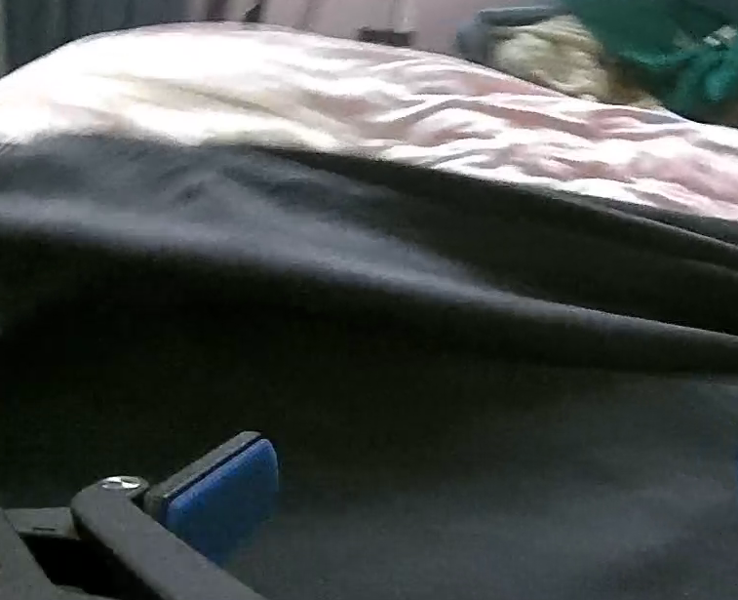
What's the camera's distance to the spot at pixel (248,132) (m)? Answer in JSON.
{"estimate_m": 0.526}
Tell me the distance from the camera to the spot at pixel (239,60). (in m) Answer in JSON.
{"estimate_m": 0.613}
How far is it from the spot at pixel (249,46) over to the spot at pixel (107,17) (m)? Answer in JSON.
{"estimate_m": 1.414}
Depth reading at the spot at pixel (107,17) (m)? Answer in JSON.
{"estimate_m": 1.798}
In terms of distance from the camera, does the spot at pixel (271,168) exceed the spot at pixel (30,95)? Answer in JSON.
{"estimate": false}
